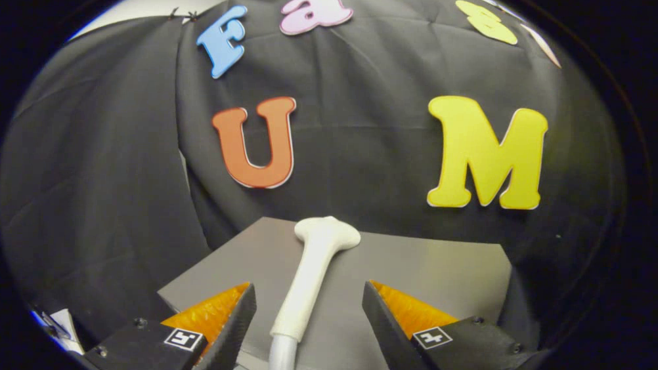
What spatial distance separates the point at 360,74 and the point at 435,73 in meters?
0.177

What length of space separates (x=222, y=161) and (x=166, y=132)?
0.247 metres

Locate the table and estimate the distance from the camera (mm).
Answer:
(444, 272), 206 mm

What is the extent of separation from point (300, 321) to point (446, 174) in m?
0.430

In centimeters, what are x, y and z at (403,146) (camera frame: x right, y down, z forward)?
(16.2, -9.7, 43.3)

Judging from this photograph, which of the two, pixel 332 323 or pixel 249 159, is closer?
pixel 332 323

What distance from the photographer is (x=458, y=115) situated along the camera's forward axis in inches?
14.64

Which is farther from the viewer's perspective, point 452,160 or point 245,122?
point 245,122

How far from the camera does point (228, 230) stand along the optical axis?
2.022 feet

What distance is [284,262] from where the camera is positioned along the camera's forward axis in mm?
245

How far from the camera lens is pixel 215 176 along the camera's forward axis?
0.545 m

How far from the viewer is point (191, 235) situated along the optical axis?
1.988ft

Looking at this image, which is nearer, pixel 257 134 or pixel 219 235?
pixel 257 134

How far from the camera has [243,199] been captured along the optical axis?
0.559m

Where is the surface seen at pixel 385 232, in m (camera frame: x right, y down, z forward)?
(0.142, 0.132, 0.497)

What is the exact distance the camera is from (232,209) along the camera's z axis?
1.846 ft

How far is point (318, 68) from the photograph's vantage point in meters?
0.412

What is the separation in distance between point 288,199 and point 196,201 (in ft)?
1.164
